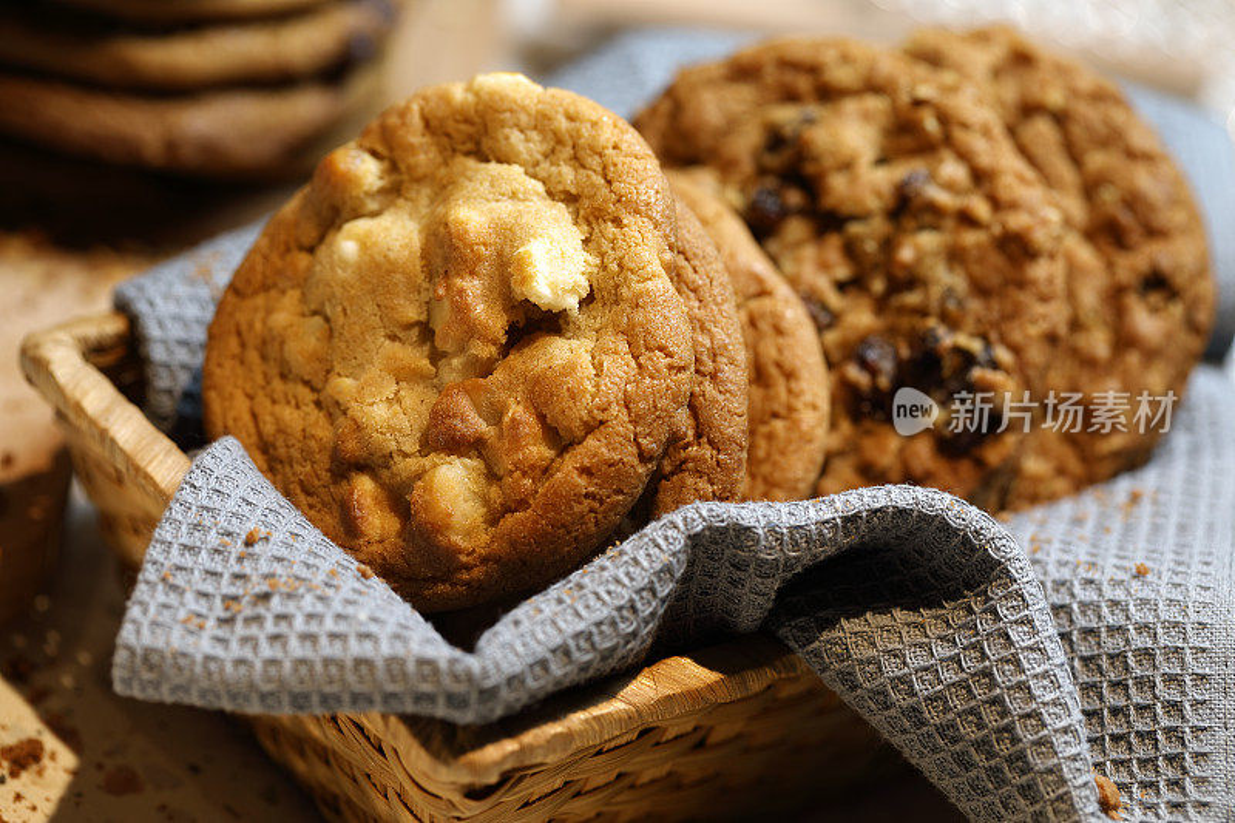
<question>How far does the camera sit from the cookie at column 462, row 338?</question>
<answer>26.1 centimetres.</answer>
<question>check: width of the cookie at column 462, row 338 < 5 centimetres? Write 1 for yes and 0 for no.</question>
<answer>0</answer>
